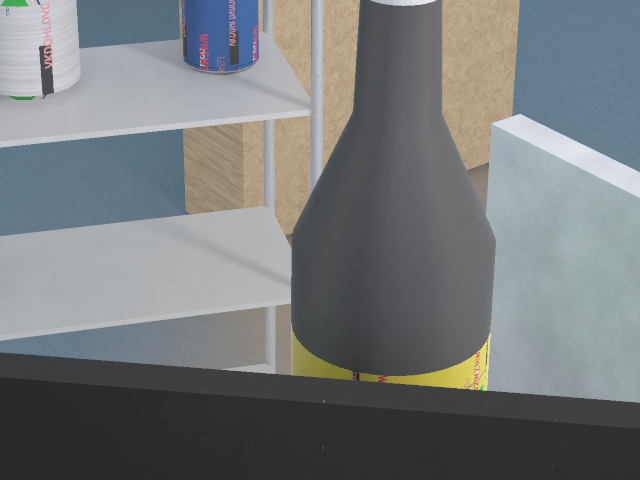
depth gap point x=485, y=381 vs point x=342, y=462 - 163 mm
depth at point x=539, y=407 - 506 mm
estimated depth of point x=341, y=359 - 650 mm
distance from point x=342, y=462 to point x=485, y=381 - 173 mm
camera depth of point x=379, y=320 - 636 mm
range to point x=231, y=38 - 1521 mm
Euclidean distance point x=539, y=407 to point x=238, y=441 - 87 mm
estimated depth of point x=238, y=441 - 517 mm
